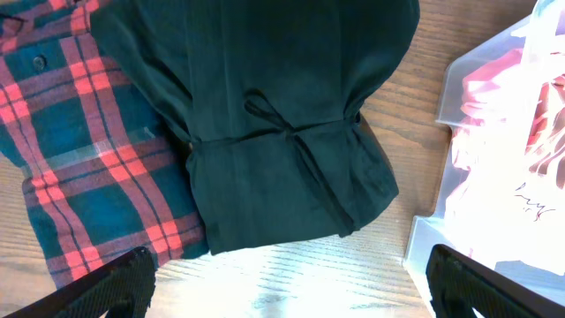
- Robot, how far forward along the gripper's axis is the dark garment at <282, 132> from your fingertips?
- Only counting the approach direction, the dark garment at <282, 132> is forward of the fingertip plane by 170mm.
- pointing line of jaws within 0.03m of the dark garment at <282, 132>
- yes
